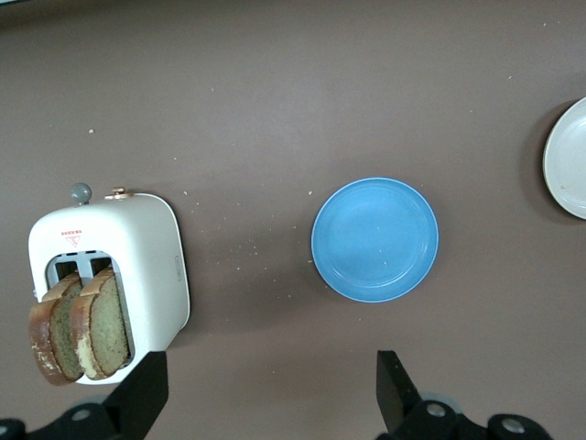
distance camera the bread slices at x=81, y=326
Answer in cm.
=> 35.2
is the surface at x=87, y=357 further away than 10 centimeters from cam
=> yes
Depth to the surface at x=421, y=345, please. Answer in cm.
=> 60.6
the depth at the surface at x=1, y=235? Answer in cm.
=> 56.5
